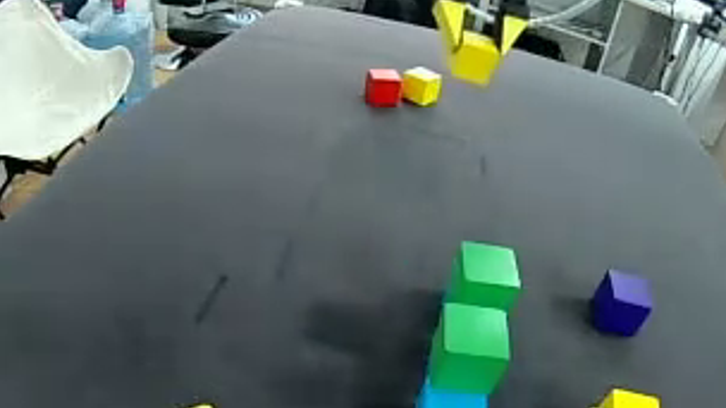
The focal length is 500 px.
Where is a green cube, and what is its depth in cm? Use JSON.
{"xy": [466, 363], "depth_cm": 21.8}
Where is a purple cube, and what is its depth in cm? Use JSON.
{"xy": [622, 304], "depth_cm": 30.6}
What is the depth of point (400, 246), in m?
0.354
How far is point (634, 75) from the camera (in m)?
2.679
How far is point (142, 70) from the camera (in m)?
1.701
